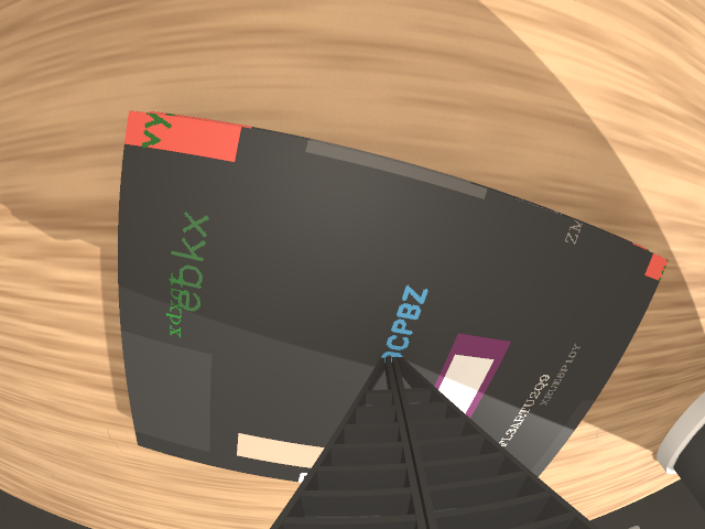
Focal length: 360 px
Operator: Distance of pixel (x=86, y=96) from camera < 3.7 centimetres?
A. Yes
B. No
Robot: B
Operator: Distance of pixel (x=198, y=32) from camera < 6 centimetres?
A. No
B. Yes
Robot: A
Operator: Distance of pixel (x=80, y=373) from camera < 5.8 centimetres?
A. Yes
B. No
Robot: B
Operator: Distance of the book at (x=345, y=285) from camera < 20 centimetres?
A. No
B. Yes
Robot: B
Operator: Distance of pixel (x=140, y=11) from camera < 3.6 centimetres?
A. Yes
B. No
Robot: B
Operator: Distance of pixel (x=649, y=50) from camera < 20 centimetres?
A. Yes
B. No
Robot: A
